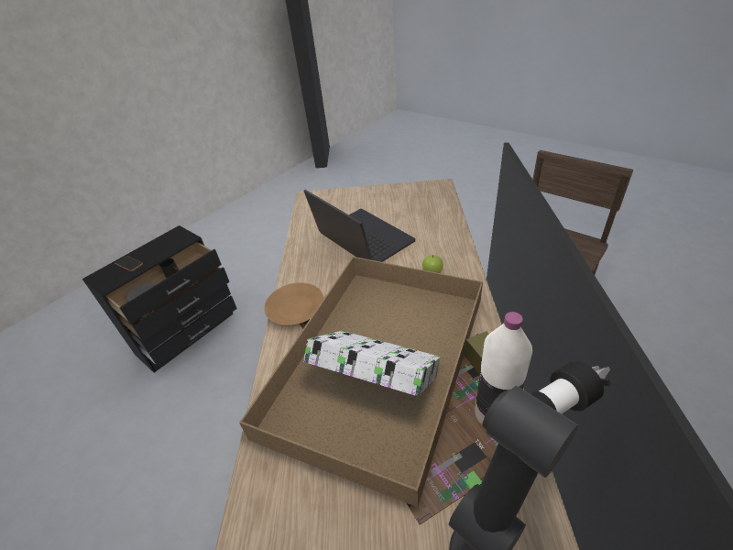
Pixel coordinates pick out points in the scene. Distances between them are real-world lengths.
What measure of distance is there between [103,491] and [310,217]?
1.498 m

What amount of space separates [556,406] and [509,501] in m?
0.235

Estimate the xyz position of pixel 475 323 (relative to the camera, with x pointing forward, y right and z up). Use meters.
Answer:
(1.169, 0.302, -0.133)

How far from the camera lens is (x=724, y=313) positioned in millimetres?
2282

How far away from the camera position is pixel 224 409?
210.4cm

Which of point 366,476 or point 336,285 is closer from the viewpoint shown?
point 366,476

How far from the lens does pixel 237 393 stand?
2.168m

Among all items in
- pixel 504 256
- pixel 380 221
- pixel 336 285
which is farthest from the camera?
pixel 504 256

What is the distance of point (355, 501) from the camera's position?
2.764ft

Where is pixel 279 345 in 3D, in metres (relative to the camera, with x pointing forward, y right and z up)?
(1.171, -0.240, -0.194)

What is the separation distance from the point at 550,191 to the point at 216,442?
6.663ft

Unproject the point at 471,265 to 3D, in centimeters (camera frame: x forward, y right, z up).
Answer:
(135.6, 33.6, 3.1)

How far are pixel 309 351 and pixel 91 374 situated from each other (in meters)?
2.015

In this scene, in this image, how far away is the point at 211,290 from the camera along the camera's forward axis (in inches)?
87.34

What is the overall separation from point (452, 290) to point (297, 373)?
500mm

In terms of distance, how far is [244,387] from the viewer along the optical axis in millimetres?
2194

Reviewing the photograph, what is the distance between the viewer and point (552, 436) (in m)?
0.512

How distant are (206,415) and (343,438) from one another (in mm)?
1401

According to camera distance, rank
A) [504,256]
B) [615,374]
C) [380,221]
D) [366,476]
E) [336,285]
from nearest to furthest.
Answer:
[366,476] < [615,374] < [336,285] < [380,221] < [504,256]

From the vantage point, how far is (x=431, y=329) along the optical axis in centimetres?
115.9

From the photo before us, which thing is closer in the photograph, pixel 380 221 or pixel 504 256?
pixel 380 221

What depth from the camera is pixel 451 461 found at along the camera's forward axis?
0.884 m

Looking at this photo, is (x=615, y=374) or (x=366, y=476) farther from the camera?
(x=615, y=374)
